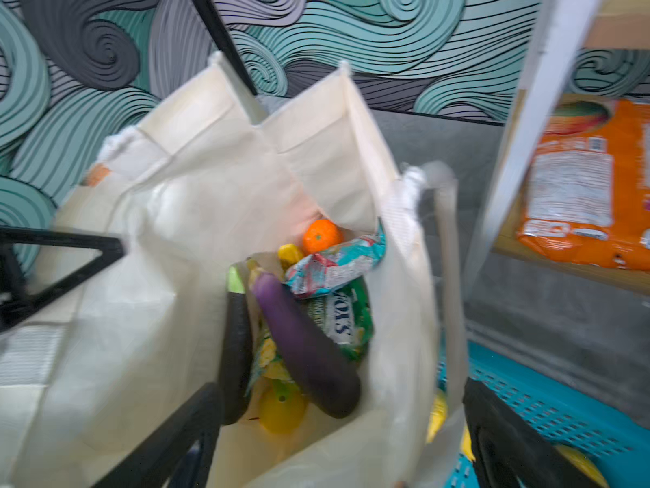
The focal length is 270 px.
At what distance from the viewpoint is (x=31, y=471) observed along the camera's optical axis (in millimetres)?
179

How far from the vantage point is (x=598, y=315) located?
12.67 inches

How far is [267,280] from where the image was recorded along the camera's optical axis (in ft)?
1.06

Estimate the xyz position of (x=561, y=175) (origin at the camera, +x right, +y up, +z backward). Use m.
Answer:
(0.199, 0.054, -0.219)

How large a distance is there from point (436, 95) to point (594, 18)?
1.646 ft

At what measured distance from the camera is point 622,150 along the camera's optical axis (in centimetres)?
20.9

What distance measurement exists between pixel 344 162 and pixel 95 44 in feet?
1.77

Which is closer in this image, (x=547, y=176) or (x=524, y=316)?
(x=547, y=176)

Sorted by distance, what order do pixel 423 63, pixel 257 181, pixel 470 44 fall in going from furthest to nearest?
pixel 423 63 > pixel 470 44 > pixel 257 181

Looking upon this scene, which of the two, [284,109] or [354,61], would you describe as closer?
[284,109]

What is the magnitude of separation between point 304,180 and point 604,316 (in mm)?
394

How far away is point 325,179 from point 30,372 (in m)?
0.24

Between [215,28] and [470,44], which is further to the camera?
[215,28]

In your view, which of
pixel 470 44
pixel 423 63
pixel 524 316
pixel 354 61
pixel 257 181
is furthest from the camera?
pixel 354 61

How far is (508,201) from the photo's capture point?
179 mm

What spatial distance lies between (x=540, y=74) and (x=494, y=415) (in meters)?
0.13

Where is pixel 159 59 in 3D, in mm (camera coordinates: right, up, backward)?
(-333, 349, -571)

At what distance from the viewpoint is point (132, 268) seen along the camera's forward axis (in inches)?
9.64

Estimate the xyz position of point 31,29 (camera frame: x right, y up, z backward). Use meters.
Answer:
(-0.426, 0.292, -0.422)

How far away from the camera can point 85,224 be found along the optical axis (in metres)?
0.22

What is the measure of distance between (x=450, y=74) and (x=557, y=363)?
46.3 cm

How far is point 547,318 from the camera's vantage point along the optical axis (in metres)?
0.34

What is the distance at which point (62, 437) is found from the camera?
192 millimetres
